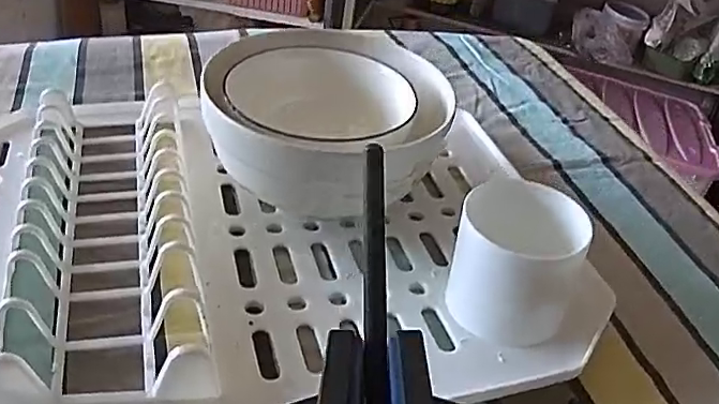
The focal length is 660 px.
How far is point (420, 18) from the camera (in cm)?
168.7
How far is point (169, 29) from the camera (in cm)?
170.5
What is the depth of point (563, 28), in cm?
166.4
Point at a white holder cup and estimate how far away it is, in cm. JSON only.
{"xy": [533, 263], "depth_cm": 30.2}
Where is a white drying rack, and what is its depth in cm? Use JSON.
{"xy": [92, 292], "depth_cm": 32.2}
